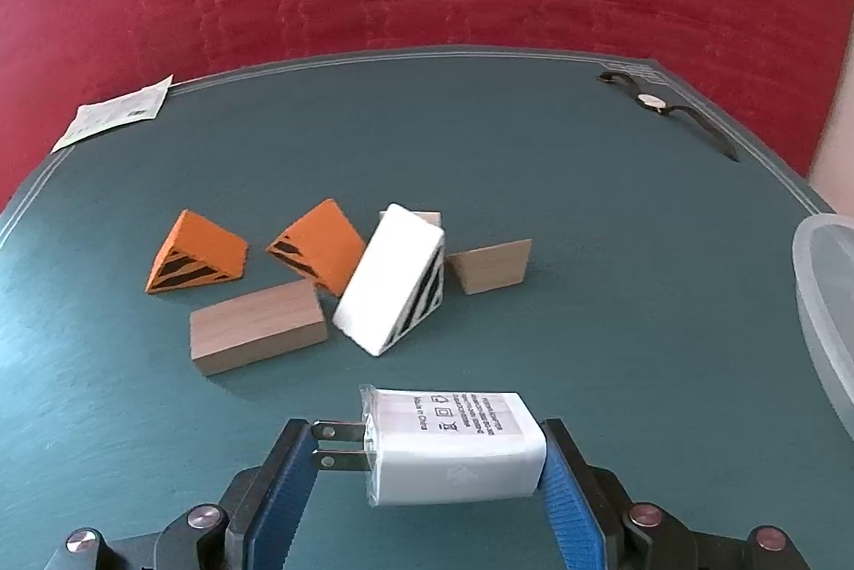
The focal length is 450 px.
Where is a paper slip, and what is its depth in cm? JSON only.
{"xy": [143, 104], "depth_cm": 38.8}
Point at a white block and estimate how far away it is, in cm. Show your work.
Location: (395, 285)
Opposite edges: (365, 349), (430, 223)
Span in the image = sqrt((430 - 365)**2 + (349 - 223)**2) = 142 px
Physical span ~ 5.8 cm
Distance from the camera = focal length * physical span / span in the image = 450 * 5.8 / 142 = 18.4 cm
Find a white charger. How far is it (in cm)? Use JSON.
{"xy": [432, 447], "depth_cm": 9.9}
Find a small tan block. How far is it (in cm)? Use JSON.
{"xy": [262, 325], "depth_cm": 17.9}
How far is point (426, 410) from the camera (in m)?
0.110
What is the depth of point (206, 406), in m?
0.168
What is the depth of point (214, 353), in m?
0.170
